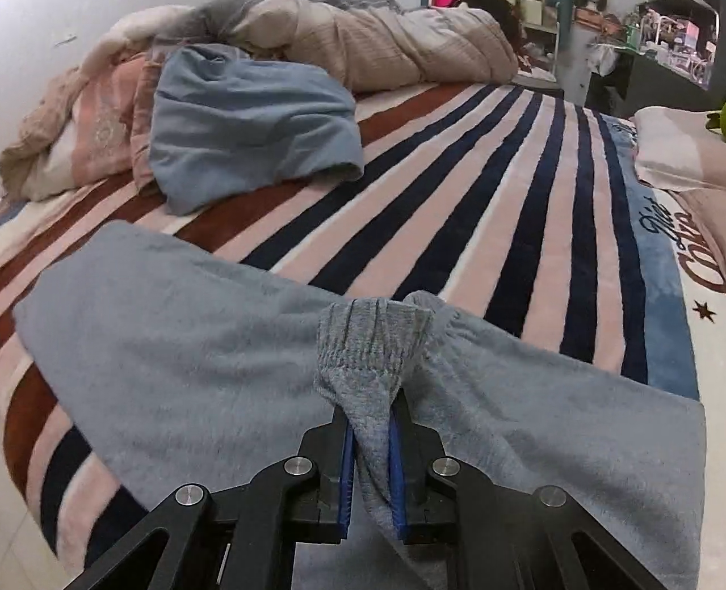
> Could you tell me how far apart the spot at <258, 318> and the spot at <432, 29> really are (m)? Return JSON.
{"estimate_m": 0.887}
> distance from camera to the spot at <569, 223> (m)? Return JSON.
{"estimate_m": 0.360}
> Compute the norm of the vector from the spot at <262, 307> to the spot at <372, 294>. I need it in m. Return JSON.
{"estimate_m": 0.085}
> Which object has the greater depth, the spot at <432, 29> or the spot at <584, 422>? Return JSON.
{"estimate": "spot at <432, 29>"}
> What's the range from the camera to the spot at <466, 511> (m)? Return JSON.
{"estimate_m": 0.060}
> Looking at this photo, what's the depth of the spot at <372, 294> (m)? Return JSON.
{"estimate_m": 0.273}
